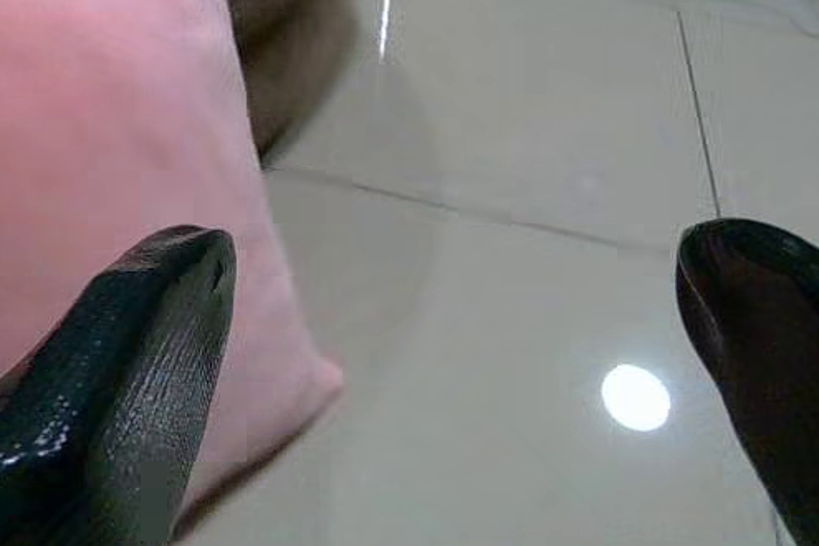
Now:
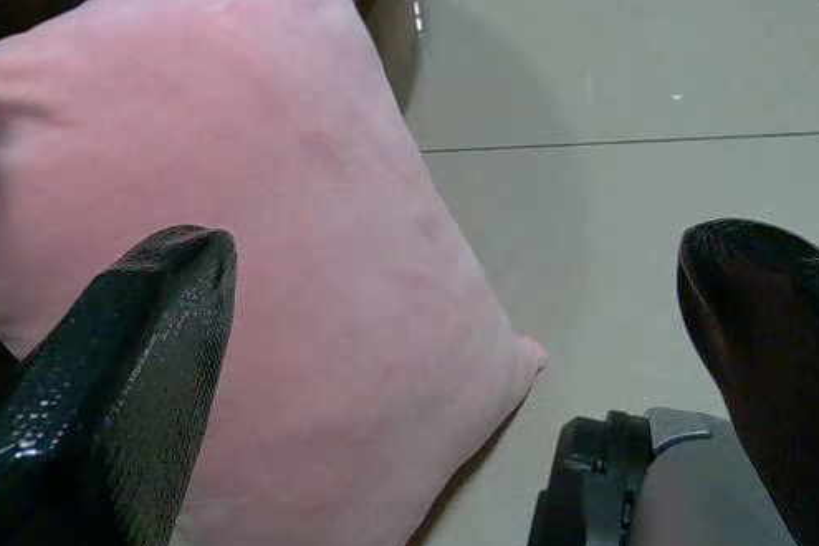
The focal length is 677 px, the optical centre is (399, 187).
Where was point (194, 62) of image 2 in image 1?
[50, 42]
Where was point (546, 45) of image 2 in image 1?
[451, 106]
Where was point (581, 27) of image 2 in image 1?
[488, 98]
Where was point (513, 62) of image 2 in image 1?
[417, 112]
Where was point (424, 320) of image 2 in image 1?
hidden
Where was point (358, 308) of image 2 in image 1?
hidden
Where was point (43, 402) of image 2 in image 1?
on the gripper
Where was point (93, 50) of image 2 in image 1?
out of view
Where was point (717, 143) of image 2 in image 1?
[568, 235]
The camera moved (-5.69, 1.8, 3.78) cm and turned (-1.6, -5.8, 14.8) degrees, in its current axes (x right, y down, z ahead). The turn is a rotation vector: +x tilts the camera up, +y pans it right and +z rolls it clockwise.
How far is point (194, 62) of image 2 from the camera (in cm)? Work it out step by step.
Match in image 1: (50, 42)
Lens distortion: small
Without the rotation = (50, 42) rotated by (1.6, 5.8, -14.8) degrees = (105, 111)
Shift in x = 105 - 194 = -89 px
Pixels from centre = 105 - 399 = -294 px
Depth = (focal length * move right - pixels from centre * move ahead) / shift = (677 * (-5.69) - (-294) * 3.78) / (-89) = (-3852.13 - (-1111.32)) / (-89) = -2740.81 / (-89) = 30.8 cm
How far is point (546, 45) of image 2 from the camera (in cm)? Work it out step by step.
Match in image 1: (451, 106)
Lens distortion: small
Without the rotation = (451, 106) rotated by (1.6, 5.8, -14.8) degrees = (495, 66)
Shift in x = 495 - 546 = -51 px
Pixels from centre = 495 - 399 = 96 px
Depth = (focal length * move right - pixels from centre * move ahead) / shift = (677 * (-5.69) - 96 * 3.78) / (-51) = (-3852.13 - 362.88) / (-51) = -4215.01 / (-51) = 82.6 cm
